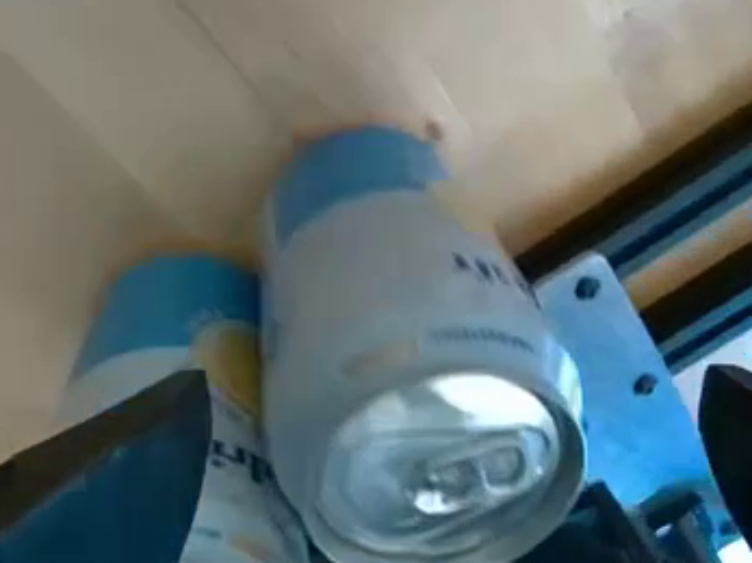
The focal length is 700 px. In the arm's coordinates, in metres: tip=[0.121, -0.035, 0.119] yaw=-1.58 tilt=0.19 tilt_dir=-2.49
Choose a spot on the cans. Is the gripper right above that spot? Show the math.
Cans: at (432, 410)
Where the gripper would land: (431, 312)
Gap right in the image ≈ -0.003 m
Gap up in the image ≈ -0.011 m
Image right, in the arm's axes = (cos(yaw), sin(yaw)) = (cos(-1.58), sin(-1.58)) = (-0.009, -1.000)
Image up, in the arm's axes = (-sin(yaw), cos(yaw)) = (1.000, -0.009)
Move = gap right × image right + gap up × image up = -0.003 × (-0.009, -1.000) + (-0.011) × (1.000, -0.009) = (-0.011, 0.003) m
New position = tip + move = (0.121, -0.035) + (-0.011, 0.003) = (0.110, -0.032) m
Length of the move = √((-0.011)² + 0.003²) = 0.011 m
Lined up (within 0.02 m)? 0.011 < 0.02, so yes
